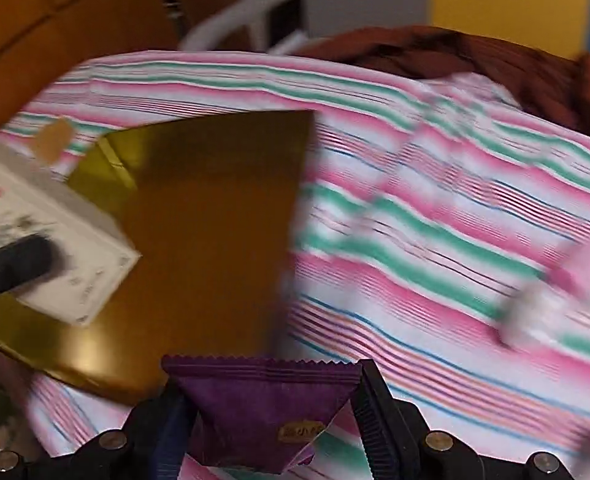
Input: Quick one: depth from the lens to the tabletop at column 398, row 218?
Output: Roughly 30.0 centimeters.
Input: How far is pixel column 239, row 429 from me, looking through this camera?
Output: Roughly 10.3 centimeters.
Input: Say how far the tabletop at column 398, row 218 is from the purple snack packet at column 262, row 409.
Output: Roughly 23.1 centimeters.
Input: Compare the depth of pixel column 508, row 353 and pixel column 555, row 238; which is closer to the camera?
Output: Pixel column 508, row 353.
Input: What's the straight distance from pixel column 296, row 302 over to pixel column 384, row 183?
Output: Roughly 13.3 centimeters.
